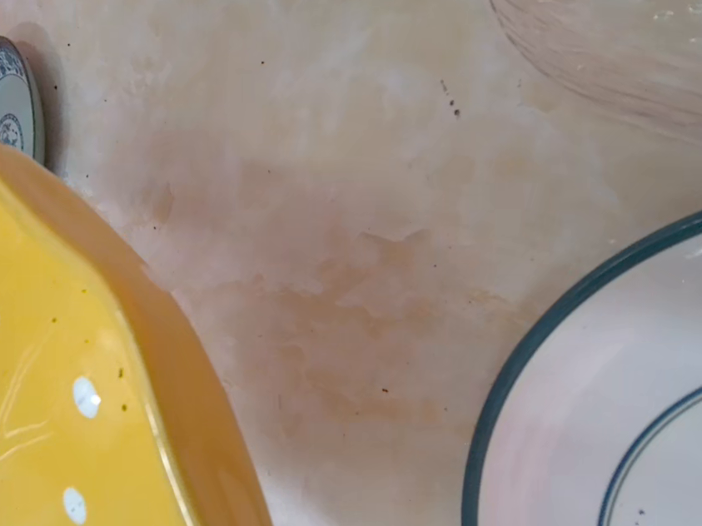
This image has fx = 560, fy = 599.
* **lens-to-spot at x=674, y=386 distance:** 0.16 m
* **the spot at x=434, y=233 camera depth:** 0.20 m
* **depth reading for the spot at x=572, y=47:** 0.18 m
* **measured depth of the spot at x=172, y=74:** 0.28 m
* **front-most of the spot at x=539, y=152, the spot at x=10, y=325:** the spot at x=10, y=325
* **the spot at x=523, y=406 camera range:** 0.17 m
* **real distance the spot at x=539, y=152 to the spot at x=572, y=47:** 0.03 m
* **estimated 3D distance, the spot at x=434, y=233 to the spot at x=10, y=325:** 0.14 m
